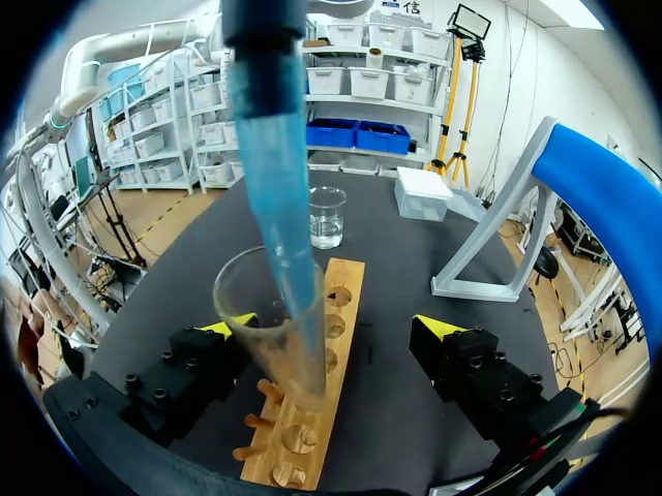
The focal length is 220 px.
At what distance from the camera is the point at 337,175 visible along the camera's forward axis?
0.595m

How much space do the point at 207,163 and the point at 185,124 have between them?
76.5 centimetres

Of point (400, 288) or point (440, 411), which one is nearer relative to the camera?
point (440, 411)

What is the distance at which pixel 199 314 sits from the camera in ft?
0.796

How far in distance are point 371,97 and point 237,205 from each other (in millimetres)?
1374

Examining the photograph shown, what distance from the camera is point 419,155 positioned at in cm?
159.2

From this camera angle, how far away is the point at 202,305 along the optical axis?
0.836 ft

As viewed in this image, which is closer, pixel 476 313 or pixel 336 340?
pixel 336 340

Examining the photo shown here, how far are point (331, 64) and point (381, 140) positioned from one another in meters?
0.930

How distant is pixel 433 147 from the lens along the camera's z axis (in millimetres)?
1847

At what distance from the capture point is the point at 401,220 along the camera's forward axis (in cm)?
43.0

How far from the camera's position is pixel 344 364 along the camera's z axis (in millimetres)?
136

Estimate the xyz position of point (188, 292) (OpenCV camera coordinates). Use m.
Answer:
(-0.220, 0.077, 0.267)

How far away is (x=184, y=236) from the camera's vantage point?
0.369m

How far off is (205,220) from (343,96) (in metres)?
1.458

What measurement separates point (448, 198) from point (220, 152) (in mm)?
2497

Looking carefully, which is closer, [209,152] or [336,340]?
[336,340]

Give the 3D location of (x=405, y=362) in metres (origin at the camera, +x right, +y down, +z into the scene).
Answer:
(0.079, 0.136, 0.210)

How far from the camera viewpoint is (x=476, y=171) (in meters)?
1.967

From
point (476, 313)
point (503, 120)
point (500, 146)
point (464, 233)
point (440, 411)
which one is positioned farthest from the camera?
point (500, 146)

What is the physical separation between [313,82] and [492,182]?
214.9 cm

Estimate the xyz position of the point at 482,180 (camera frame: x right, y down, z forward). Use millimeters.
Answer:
(1653, -686, 1984)

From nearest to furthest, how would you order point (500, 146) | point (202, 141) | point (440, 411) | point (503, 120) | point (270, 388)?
point (270, 388) → point (440, 411) → point (503, 120) → point (500, 146) → point (202, 141)
